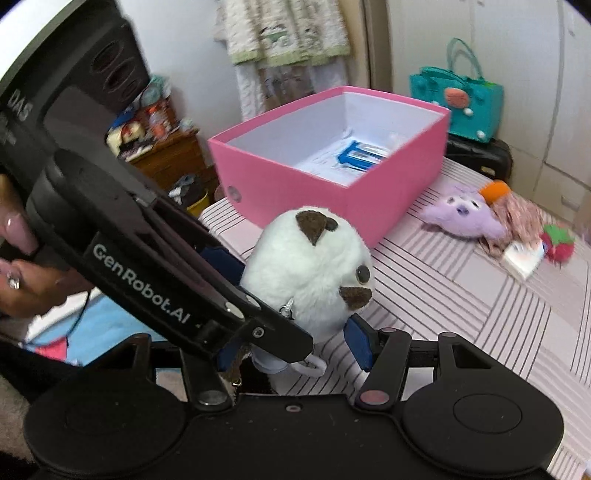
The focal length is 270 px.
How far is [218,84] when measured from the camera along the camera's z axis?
4.606 feet

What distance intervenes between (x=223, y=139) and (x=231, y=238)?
13.0 cm

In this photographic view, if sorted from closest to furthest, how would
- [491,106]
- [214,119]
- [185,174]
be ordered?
[491,106]
[185,174]
[214,119]

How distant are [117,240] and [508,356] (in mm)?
300

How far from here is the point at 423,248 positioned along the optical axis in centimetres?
29.6

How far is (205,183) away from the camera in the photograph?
1445 millimetres

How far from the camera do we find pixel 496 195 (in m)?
0.300

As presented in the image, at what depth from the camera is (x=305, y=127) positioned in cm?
41.3

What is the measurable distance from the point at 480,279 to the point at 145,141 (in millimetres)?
1401

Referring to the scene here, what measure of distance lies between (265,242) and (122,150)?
1.373m

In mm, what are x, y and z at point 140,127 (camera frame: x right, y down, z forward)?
(-766, -652, 1118)

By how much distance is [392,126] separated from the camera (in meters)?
0.407

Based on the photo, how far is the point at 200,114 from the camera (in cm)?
145.7

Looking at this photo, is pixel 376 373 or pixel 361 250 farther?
pixel 361 250

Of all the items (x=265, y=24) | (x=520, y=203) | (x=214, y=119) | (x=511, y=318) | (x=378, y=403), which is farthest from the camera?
(x=214, y=119)

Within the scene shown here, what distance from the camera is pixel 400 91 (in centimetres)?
95.5

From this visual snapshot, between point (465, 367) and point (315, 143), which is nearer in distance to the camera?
point (465, 367)

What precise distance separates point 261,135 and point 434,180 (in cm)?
27.4

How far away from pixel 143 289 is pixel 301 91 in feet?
5.581

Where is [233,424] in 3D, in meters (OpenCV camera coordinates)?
(-0.012, 0.035, 0.049)

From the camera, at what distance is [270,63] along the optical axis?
0.936 m

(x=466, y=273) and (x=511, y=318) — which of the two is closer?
(x=511, y=318)

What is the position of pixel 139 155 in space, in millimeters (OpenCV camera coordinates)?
(-706, -470, 1066)
